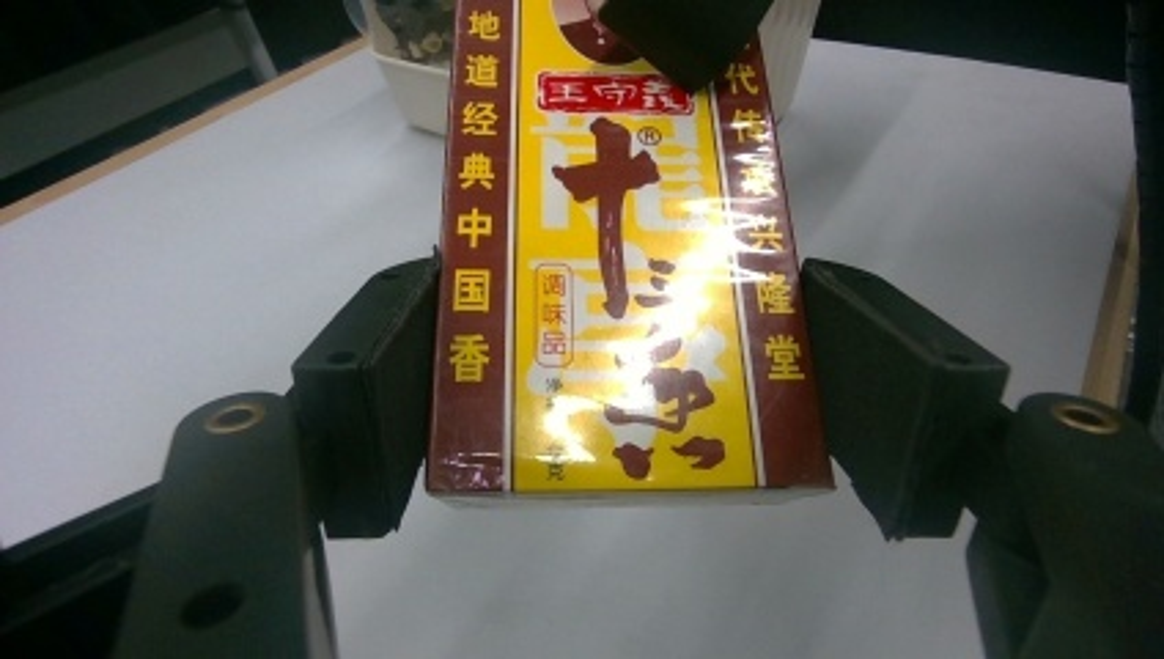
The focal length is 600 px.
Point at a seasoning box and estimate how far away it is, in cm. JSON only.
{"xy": [624, 385], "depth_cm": 8.1}
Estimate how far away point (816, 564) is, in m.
0.169
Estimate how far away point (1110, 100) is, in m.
0.325
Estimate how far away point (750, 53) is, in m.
0.102
